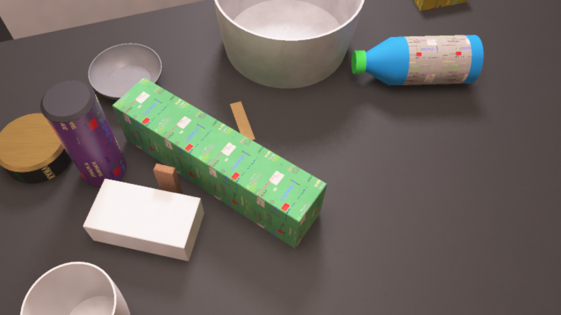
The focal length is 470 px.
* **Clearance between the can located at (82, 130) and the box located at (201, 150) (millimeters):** 21 millimetres
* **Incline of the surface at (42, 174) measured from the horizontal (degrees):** 90°
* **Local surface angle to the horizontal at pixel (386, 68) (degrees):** 67°
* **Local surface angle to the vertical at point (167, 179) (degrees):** 0°
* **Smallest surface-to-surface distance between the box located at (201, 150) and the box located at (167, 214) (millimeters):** 24 millimetres
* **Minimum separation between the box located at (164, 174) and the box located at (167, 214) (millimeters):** 10 millimetres
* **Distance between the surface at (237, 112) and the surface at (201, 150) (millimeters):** 126 millimetres
